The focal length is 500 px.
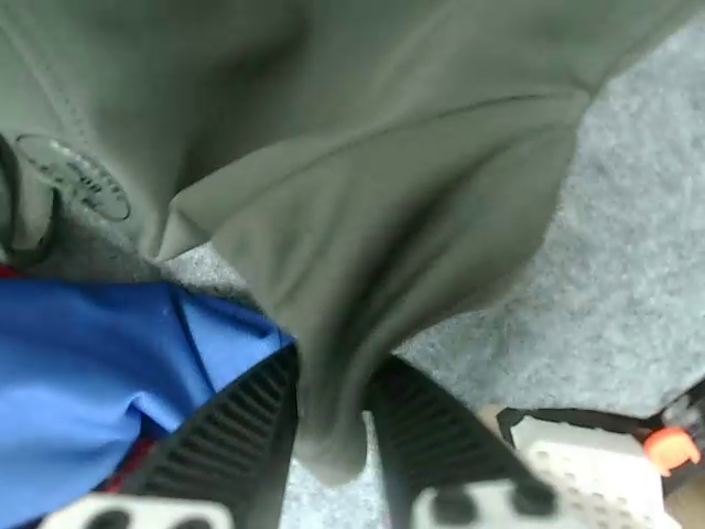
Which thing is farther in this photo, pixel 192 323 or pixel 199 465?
pixel 192 323

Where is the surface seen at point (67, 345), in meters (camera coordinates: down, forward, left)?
(0.024, 0.152, 0.086)

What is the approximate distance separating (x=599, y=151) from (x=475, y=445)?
12.7 centimetres

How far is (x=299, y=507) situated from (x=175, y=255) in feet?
0.44

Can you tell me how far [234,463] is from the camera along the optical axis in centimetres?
8.8

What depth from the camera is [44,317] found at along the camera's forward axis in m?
0.15

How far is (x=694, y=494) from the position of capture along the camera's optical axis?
0.22 meters

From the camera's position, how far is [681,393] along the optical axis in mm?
209

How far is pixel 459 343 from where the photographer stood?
20.2 centimetres

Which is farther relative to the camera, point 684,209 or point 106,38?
point 684,209

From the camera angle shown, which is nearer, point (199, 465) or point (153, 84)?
point (199, 465)

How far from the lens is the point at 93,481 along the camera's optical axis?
0.512ft

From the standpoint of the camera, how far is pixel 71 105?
5.75 inches

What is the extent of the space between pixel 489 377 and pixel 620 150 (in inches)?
3.93

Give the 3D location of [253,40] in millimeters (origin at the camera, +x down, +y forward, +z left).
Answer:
(-67, 148, 28)

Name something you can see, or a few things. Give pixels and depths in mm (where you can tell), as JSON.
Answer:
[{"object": "blue shirt", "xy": [88, 363], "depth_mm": 152}, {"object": "olive shirt", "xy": [362, 220]}]

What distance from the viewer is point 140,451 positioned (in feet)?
0.56

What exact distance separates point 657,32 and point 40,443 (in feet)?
0.72
